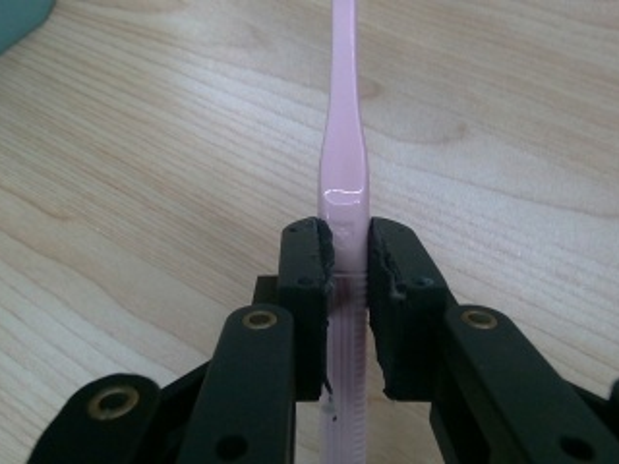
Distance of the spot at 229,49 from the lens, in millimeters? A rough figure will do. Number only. 159
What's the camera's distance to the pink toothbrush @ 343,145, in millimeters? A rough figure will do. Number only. 96
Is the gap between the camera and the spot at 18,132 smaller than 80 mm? Nope
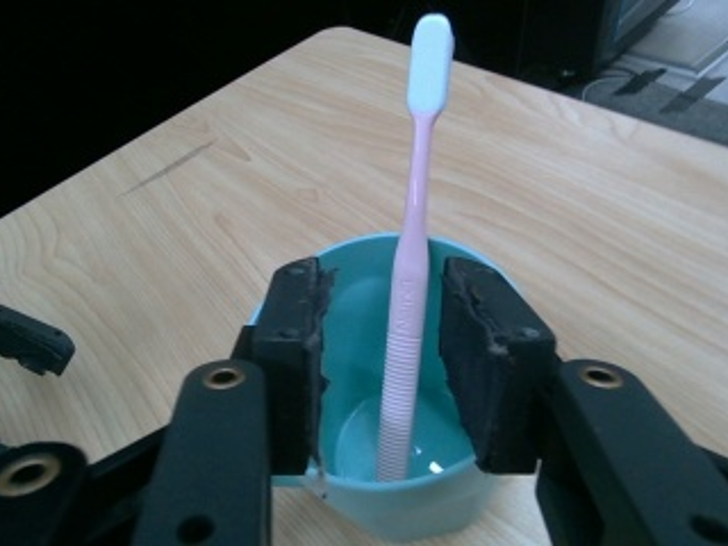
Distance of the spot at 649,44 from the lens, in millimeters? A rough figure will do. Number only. 1547
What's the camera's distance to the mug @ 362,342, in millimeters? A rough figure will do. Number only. 207
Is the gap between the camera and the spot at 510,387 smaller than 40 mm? Nope
